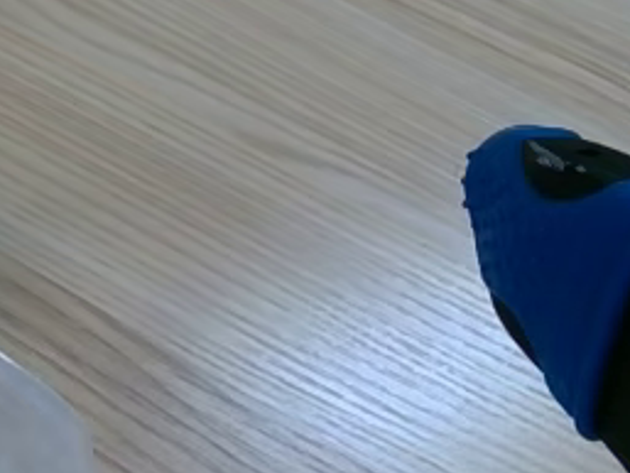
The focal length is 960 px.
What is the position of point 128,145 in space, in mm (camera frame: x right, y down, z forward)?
(-62, -30, 316)

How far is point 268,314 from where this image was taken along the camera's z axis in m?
0.307

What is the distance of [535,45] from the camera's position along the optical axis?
0.381 m

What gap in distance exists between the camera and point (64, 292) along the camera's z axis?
291 mm

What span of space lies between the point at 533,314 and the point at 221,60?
24.9 cm

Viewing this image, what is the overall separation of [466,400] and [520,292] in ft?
0.695

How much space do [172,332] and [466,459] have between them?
0.096 m

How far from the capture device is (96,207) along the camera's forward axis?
0.304m

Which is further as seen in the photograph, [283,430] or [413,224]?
[413,224]

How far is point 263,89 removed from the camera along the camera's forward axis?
0.339 meters

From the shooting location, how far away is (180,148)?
1.054 ft

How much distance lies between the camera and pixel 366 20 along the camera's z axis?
36.4 cm

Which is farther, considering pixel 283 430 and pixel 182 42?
pixel 182 42

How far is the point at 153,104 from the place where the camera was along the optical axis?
325 millimetres

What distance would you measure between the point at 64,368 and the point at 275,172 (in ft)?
0.318

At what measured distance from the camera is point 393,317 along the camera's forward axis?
0.318 meters

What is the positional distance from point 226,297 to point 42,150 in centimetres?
7.7

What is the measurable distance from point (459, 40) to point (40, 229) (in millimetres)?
176

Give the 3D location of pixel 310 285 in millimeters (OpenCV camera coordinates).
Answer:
(-2, 15, 315)

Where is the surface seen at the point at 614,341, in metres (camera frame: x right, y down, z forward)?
(0.028, 0.010, 0.098)
